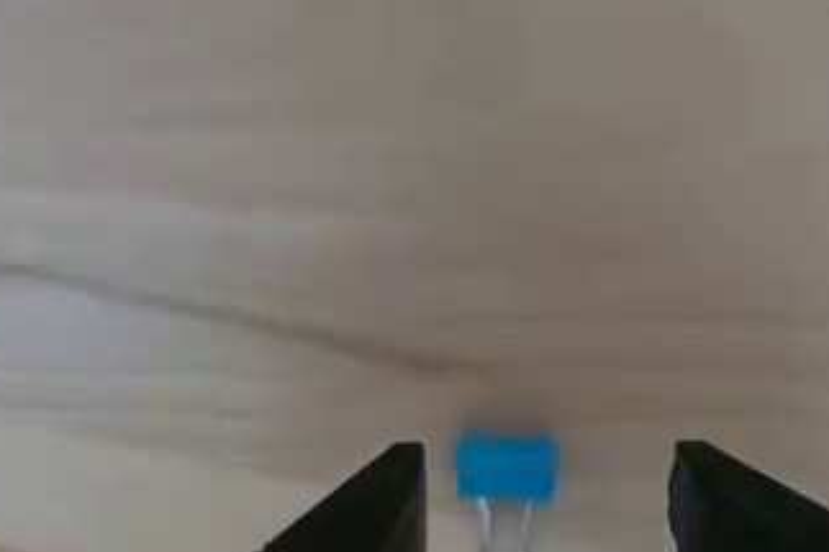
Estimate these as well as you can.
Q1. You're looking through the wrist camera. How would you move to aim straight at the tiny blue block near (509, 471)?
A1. left 3 millimeters / down 8 millimeters

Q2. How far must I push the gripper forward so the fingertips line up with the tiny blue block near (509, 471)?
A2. 13 millimeters

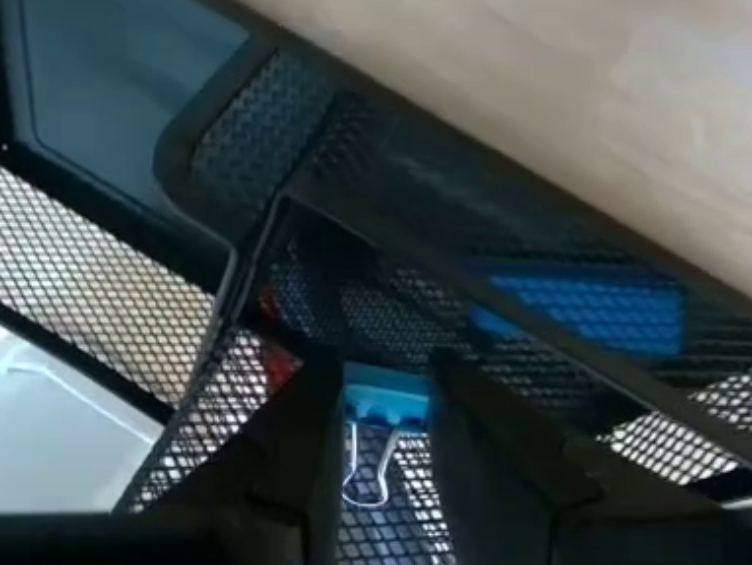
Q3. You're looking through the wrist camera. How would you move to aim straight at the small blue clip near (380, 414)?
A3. right 0 millimeters / down 4 millimeters

